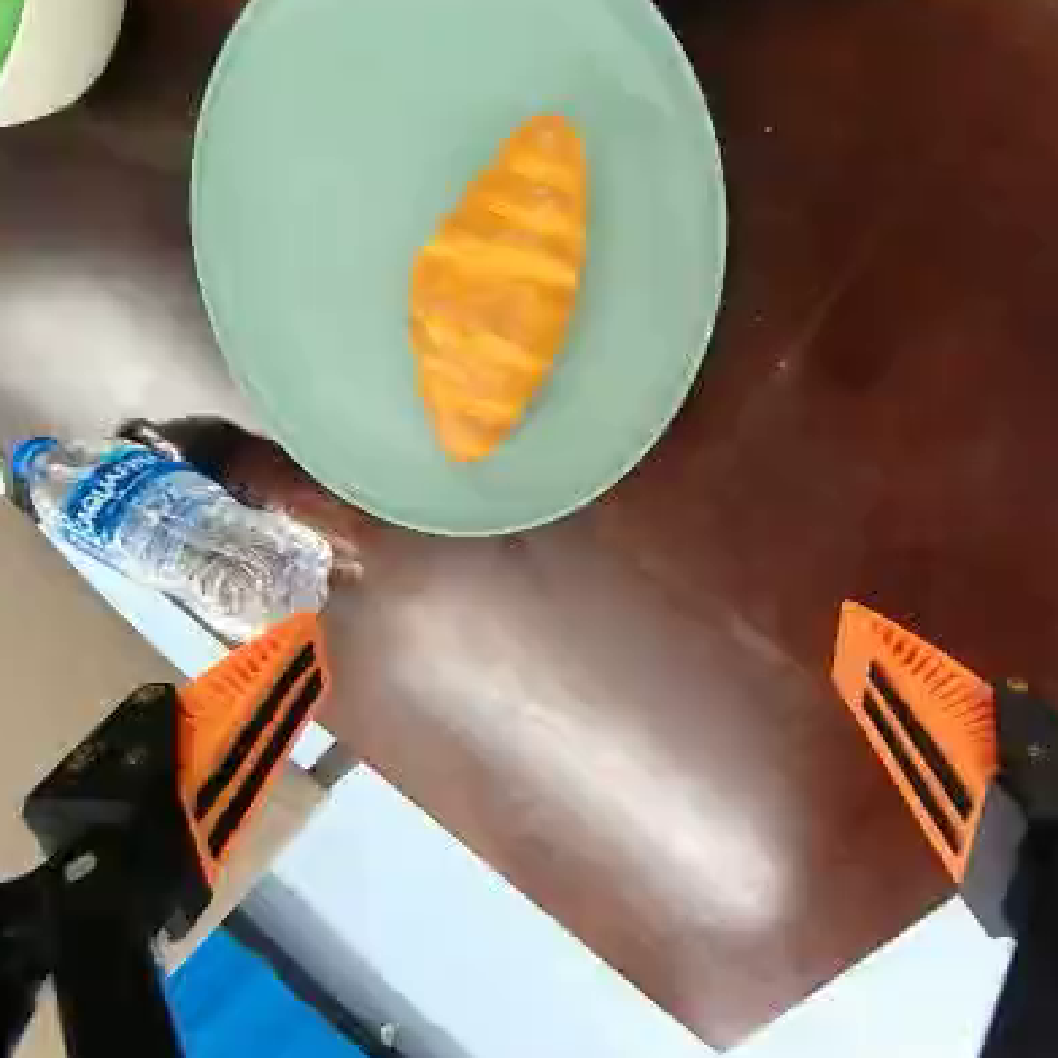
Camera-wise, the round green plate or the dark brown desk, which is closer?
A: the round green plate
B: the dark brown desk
B
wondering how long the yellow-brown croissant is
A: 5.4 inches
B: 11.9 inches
A
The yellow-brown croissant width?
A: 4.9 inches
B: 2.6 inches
B
